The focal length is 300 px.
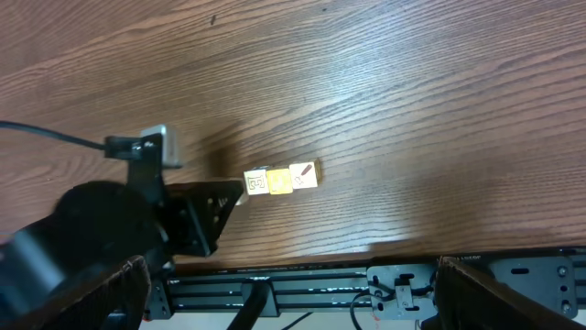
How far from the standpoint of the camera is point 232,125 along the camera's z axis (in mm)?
398

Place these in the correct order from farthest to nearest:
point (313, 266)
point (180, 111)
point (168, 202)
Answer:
point (180, 111)
point (313, 266)
point (168, 202)

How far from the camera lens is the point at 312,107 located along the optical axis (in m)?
0.36

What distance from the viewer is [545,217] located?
0.31 m

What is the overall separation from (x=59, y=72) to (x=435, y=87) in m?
0.55

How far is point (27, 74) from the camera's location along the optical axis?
0.49 m

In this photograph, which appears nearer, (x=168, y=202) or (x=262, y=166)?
(x=168, y=202)

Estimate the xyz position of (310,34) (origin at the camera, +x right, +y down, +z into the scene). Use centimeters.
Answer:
(2.4, -15.3, 35.0)

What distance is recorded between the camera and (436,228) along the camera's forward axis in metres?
0.35

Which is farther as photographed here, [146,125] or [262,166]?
[146,125]

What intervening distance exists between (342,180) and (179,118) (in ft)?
0.80

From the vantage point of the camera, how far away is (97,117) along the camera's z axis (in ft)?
1.51

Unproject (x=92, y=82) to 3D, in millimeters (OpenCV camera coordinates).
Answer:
(-305, -125, 452)

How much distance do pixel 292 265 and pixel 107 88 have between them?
14.92 inches

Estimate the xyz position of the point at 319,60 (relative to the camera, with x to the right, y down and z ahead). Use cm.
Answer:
(3.4, -12.3, 35.2)

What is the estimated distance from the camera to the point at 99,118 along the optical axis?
460 millimetres

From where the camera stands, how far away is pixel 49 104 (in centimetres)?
48.4

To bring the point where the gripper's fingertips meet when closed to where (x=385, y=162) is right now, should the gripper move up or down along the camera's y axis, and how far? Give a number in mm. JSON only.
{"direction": "up", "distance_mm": 36}

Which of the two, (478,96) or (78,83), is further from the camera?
(78,83)

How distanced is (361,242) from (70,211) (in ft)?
1.00

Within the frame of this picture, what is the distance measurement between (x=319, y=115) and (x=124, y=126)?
0.30 m

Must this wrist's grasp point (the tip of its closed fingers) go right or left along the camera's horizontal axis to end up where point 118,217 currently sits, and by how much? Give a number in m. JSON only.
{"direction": "left", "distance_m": 0.111}

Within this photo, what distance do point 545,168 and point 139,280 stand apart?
1.243 ft

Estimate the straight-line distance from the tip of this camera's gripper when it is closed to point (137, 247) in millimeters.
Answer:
146

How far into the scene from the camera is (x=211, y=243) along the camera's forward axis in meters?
0.28

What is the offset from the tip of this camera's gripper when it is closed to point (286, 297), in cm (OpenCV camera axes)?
(-0.6, 14.4, 30.2)

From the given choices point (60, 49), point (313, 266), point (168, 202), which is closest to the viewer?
point (168, 202)
